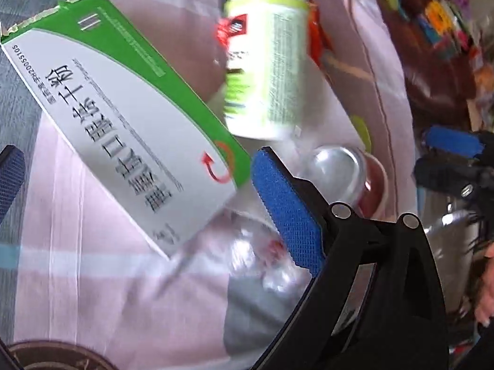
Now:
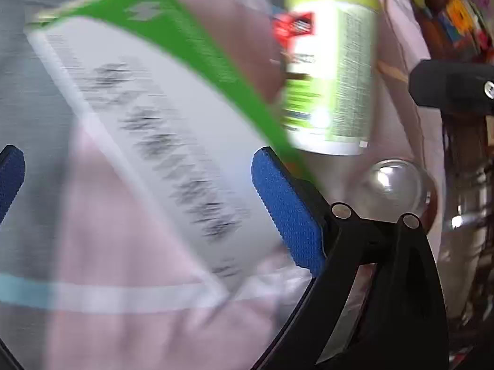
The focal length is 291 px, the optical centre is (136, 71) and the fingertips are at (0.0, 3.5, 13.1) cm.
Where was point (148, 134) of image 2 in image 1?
[91, 119]
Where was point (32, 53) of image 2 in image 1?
[5, 56]
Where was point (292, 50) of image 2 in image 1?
[229, 49]
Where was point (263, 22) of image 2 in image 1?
[211, 27]
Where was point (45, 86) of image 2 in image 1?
[16, 82]
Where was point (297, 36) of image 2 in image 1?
[232, 37]
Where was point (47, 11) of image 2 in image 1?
[17, 22]
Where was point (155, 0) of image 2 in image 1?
[102, 12]
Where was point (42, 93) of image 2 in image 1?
[14, 88]
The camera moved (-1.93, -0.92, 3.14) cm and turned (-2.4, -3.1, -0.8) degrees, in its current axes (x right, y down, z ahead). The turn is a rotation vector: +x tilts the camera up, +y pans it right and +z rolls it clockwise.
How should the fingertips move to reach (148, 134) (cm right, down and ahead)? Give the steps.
Match in image 1: (91, 119)
Lens distortion: small
Without the rotation = (91, 119) rotated by (2.4, 3.1, 0.8) degrees = (107, 106)
Parallax in x = 107 - 148 = -41 px
Pixels from centre = 107 - 136 = -29 px
Depth = (focal length · move right - pixels from centre · move ahead) / parallax = (291 · (-1.93) - (-29) · 3.14) / (-41) = (-561.63 - (-91.06)) / (-41) = -470.57 / (-41) = 11.5 cm
Right of the camera = (x - centre x) · depth / focal length = (148 - 136) · 11.5 / 291 = 0.5 cm
Down from the camera = (y - centre y) · depth / focal length = (134 - 71) · 11.5 / 291 = 2.5 cm
Offset = (right, down, depth) - fingertips = (0.5, 2.5, 11.5) - (0.0, 3.5, 13.1) = (0.5, -1.0, -1.6) cm
Would closing now pinch that exact spot? maybe
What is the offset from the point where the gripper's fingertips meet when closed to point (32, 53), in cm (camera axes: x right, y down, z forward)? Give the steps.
Match in image 1: (5, 56)
Lens distortion: too large to triangulate
Estimated depth ≈ 15.0 cm
Right of the camera ≈ -5.6 cm
Down from the camera ≈ -1.0 cm
Offset = (right, down, depth) - fingertips = (-5.6, -1.0, 15.0) - (0.0, 3.5, 13.1) = (-5.6, -4.5, 1.9) cm
Would closing now pinch that exact spot? no
